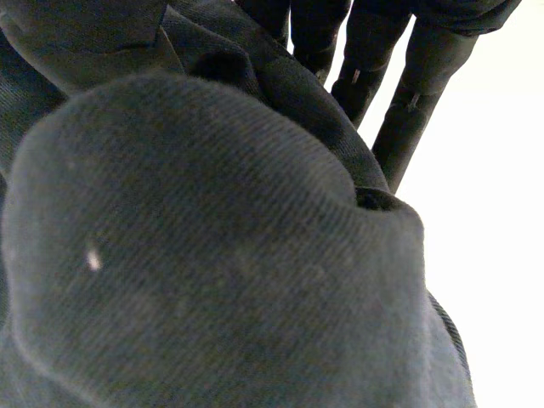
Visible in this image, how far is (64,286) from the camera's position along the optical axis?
6.2cm

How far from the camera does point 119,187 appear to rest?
61 millimetres

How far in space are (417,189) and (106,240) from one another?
2.872 ft

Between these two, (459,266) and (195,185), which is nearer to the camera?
(195,185)

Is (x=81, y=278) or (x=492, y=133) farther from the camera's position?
(x=492, y=133)

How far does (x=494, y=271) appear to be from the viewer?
0.79 m

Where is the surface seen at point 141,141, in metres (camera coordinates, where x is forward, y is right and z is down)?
(0.061, -0.023, -0.011)

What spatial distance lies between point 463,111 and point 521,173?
0.20 metres

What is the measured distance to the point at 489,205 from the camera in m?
0.80

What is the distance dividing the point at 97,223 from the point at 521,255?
961 mm

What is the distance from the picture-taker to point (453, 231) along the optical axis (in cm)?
81.5

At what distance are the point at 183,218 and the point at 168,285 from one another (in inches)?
1.14

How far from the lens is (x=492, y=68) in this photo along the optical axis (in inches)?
32.05

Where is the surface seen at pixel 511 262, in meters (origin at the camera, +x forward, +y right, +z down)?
(0.785, 0.574, 0.145)

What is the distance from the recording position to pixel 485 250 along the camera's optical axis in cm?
79.9

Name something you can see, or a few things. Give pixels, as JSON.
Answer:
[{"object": "dark navy cloth", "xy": [212, 255]}]

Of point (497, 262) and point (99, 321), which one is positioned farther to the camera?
point (497, 262)

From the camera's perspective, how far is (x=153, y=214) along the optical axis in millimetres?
61
